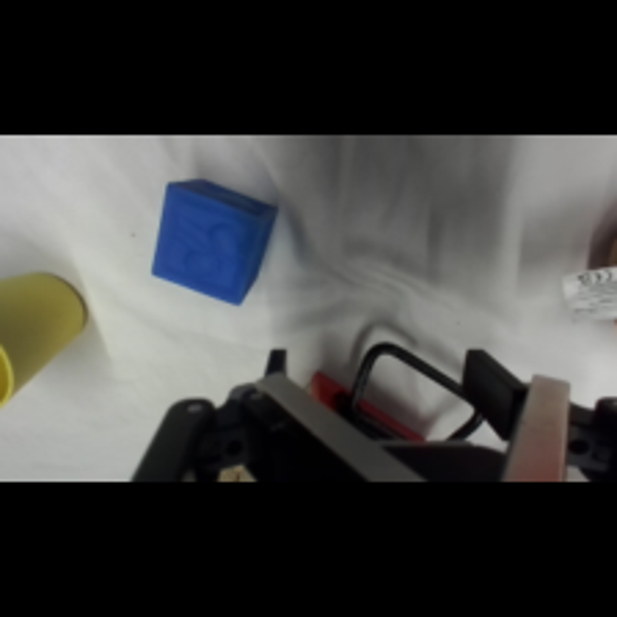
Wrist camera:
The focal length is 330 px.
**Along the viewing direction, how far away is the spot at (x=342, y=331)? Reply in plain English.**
The estimated depth of the spot at (x=342, y=331) from the camera is 26.1 centimetres.

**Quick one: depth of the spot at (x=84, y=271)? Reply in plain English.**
In this image, the depth of the spot at (x=84, y=271) is roughly 25.3 centimetres.

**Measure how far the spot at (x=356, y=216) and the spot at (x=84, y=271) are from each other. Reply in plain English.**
As the crow flies, the spot at (x=356, y=216) to the spot at (x=84, y=271) is 20.8 centimetres.

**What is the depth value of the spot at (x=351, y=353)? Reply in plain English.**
Judging by eye, the spot at (x=351, y=353) is 26.7 centimetres from the camera.

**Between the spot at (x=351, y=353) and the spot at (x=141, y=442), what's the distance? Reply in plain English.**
Measured in 3D, the distance from the spot at (x=351, y=353) to the spot at (x=141, y=442) is 21.6 centimetres.

